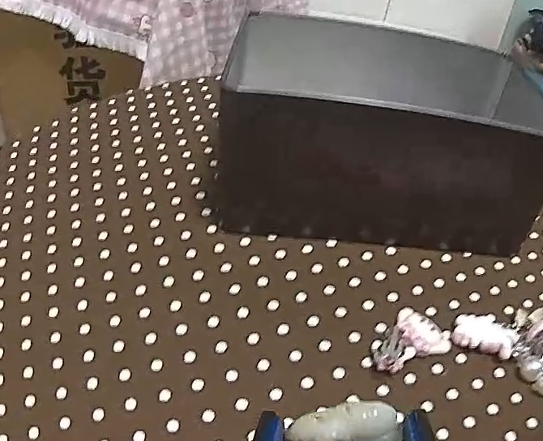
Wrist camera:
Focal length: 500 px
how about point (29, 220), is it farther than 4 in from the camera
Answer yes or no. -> yes
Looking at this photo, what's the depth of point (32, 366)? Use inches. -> approx. 6.3 in
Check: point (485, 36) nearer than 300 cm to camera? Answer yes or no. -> yes
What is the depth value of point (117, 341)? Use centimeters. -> approx. 17.2 cm
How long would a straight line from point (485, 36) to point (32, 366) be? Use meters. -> approx. 1.633 m
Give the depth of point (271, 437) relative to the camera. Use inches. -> approx. 4.1 in
